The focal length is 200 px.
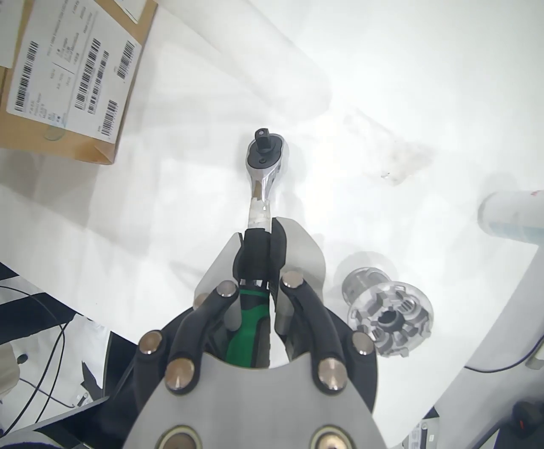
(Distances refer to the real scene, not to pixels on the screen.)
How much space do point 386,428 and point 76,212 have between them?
43.8 cm

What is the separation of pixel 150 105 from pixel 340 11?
20.1 cm

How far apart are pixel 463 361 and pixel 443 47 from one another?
29.6 cm

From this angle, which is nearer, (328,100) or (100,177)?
(328,100)

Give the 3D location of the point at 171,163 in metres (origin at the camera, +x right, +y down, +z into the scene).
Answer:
(-0.099, -0.065, 0.210)

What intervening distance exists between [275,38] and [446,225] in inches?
9.04

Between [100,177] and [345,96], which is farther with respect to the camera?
[100,177]

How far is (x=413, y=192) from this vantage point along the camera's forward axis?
6.99 inches

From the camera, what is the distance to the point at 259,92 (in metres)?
0.185

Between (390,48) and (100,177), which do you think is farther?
(100,177)

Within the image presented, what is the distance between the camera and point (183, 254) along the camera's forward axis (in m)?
0.223

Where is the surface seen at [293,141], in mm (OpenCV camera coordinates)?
(24, -78, 187)

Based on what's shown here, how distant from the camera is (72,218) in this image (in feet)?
0.789

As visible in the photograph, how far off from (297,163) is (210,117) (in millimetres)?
97

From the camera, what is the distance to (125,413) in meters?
0.501

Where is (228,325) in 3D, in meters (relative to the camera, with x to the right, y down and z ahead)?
(-0.016, 0.041, 0.085)

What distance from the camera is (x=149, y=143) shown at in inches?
8.28

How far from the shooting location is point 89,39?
142mm

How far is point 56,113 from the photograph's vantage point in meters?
0.146

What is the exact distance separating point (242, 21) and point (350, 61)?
0.353ft

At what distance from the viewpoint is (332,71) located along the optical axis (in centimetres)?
17.2
